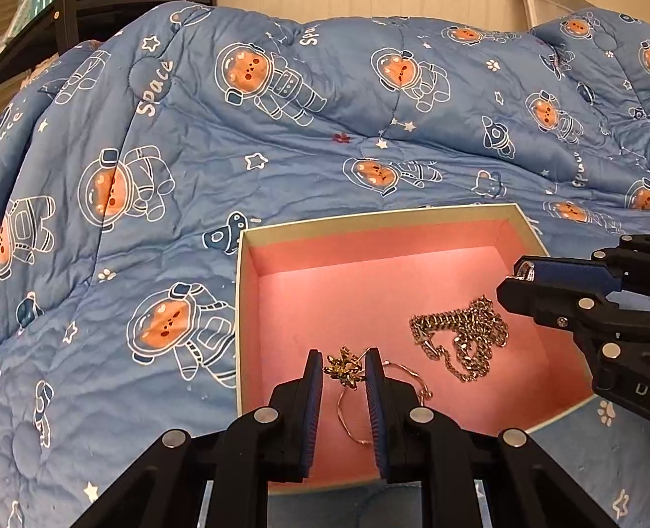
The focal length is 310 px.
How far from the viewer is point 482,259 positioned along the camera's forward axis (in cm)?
22.3

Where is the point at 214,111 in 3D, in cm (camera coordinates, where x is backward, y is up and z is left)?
(-29.7, 17.1, 12.5)

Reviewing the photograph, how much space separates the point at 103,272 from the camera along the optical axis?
24.5cm

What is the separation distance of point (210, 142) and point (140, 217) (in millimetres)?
111

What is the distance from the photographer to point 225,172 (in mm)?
308

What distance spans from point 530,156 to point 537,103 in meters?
0.116

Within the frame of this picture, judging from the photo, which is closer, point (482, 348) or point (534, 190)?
point (482, 348)

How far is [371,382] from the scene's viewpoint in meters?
0.099

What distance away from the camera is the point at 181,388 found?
0.562 ft

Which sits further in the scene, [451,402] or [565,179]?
[565,179]

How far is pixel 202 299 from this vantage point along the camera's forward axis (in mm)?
225

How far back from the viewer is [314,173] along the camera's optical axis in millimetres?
327

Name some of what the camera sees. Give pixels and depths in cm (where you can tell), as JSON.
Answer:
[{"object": "chunky silver chain", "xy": [461, 337]}, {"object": "blue quilt", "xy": [346, 143], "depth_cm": 35.8}, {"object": "open box", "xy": [395, 220], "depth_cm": 19.7}, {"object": "small gold flower pendant", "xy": [346, 371], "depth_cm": 17.7}]

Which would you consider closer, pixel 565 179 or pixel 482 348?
pixel 482 348

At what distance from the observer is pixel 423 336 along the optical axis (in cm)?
18.8

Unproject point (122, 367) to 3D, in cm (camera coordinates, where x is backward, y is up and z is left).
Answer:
(-17.9, -7.3, 15.1)

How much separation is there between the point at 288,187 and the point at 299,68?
14.9cm

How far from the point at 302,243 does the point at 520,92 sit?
0.433 meters
